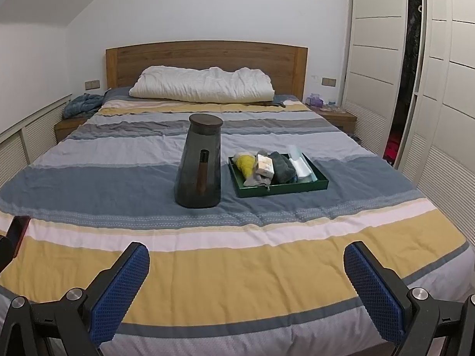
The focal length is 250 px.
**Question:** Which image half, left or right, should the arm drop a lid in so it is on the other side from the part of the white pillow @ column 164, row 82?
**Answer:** Right.

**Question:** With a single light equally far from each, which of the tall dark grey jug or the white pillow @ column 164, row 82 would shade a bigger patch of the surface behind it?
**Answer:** The white pillow.

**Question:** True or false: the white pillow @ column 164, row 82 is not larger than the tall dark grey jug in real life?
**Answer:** False.

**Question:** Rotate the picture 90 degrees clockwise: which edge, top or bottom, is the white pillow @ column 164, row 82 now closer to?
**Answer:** Top.

